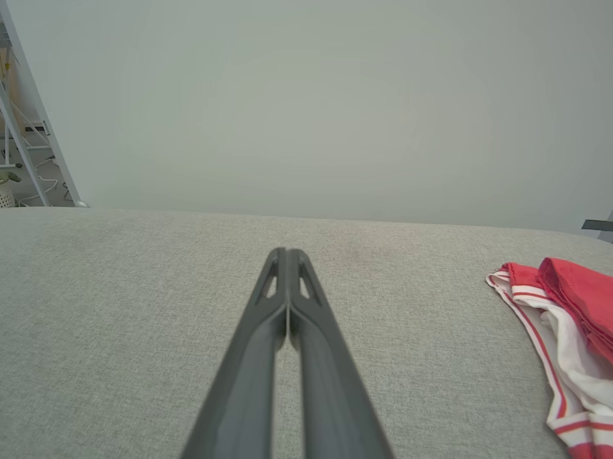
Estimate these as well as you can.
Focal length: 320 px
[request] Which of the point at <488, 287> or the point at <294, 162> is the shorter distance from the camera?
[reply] the point at <488, 287>
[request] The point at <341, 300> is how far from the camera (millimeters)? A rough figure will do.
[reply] 296 millimeters
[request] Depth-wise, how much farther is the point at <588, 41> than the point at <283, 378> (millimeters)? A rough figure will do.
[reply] 236 millimeters
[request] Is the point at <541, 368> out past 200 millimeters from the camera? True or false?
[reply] true
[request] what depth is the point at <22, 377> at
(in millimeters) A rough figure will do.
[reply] 217 millimeters
